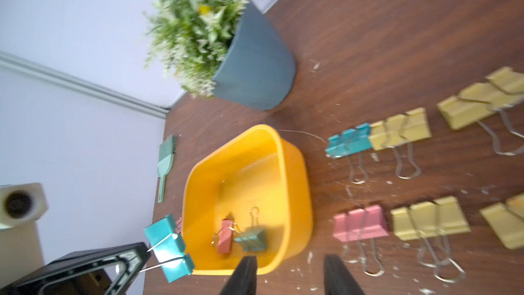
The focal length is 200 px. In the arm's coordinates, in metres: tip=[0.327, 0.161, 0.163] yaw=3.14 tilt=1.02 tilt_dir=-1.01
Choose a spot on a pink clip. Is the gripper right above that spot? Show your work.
Pink clip: at (361, 223)
Going straight down, the gripper lands at: (379, 250)
Error right in the picture ≈ -0.009 m
Error up in the picture ≈ 0.023 m
Picture right, in the arm's axes = (cos(yaw), sin(yaw)) = (cos(3.14), sin(3.14)) = (-1.000, 0.002)
Picture up, in the arm's axes = (-sin(yaw), cos(yaw)) = (-0.002, -1.000)
Move = error right × picture right + error up × picture up = -0.009 × (-1.000, 0.002) + 0.023 × (-0.002, -1.000) = (0.009, -0.023) m
Target = tip + move = (0.327, 0.161) + (0.009, -0.023) = (0.336, 0.138) m
Length of the move = √(0.009² + (-0.023)²) = 0.025 m
Lined up (within 0.02 m)? 0.025 ≥ 0.02, so no
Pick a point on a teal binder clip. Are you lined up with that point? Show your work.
Teal binder clip: at (164, 238)
Going straight down, the gripper lands at: (379, 250)
Error right in the picture ≈ -0.132 m
Error up in the picture ≈ 0.009 m
Picture right, in the arm's axes = (cos(yaw), sin(yaw)) = (cos(3.14), sin(3.14)) = (-1.000, 0.002)
Picture up, in the arm's axes = (-sin(yaw), cos(yaw)) = (-0.002, -1.000)
Move = error right × picture right + error up × picture up = -0.132 × (-1.000, 0.002) + 0.009 × (-0.002, -1.000) = (0.132, -0.009) m
Target = tip + move = (0.327, 0.161) + (0.132, -0.009) = (0.459, 0.152) m
Length of the move = √(0.132² + (-0.009)²) = 0.132 m
Lined up (within 0.02 m)? 0.132 ≥ 0.02, so no
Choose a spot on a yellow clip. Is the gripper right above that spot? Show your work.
Yellow clip: at (438, 217)
Going straight down, the gripper lands at: (379, 250)
Error right in the picture ≈ 0.054 m
Error up in the picture ≈ 0.026 m
Picture right, in the arm's axes = (cos(yaw), sin(yaw)) = (cos(3.14), sin(3.14)) = (-1.000, 0.002)
Picture up, in the arm's axes = (-sin(yaw), cos(yaw)) = (-0.002, -1.000)
Move = error right × picture right + error up × picture up = 0.054 × (-1.000, 0.002) + 0.026 × (-0.002, -1.000) = (-0.054, -0.026) m
Target = tip + move = (0.327, 0.161) + (-0.054, -0.026) = (0.273, 0.135) m
Length of the move = √((-0.054)² + (-0.026)²) = 0.060 m
Lined up (within 0.02 m)? 0.060 ≥ 0.02, so no
